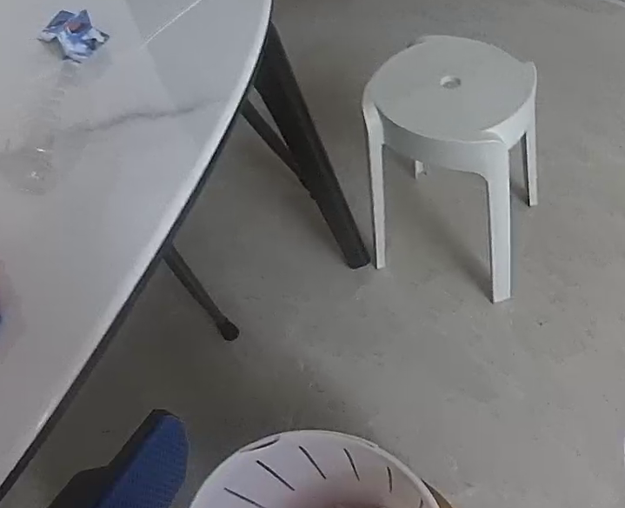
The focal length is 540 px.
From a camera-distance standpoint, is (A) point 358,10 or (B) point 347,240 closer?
(B) point 347,240

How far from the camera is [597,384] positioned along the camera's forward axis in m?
0.91

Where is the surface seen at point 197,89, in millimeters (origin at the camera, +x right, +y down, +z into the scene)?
(-104, -143, 450)

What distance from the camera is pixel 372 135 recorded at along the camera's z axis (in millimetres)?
877

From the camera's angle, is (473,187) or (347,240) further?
(473,187)

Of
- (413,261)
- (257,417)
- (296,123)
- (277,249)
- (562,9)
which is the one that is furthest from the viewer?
(562,9)

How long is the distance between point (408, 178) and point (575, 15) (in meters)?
0.95

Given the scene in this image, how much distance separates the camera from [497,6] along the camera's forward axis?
1.67 metres

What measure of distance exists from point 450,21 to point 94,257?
1.64 m

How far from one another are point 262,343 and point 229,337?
0.08m

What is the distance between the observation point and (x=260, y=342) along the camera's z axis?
115.1cm

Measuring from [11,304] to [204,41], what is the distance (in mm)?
303

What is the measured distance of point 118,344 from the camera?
1.25 meters

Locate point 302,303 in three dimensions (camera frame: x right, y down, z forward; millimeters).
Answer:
(-24, 107, 1179)

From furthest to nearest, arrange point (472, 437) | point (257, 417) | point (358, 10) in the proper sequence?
1. point (358, 10)
2. point (257, 417)
3. point (472, 437)

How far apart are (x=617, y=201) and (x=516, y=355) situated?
48.0 centimetres

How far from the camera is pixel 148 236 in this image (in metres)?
0.36

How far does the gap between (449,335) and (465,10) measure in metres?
1.23

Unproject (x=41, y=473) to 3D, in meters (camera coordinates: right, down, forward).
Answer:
(-0.678, 0.514, 1.104)

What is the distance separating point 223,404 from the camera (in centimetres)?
109.0

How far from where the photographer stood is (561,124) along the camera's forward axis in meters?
1.30

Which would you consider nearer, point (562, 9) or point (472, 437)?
point (472, 437)

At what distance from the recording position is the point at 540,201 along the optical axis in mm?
1177
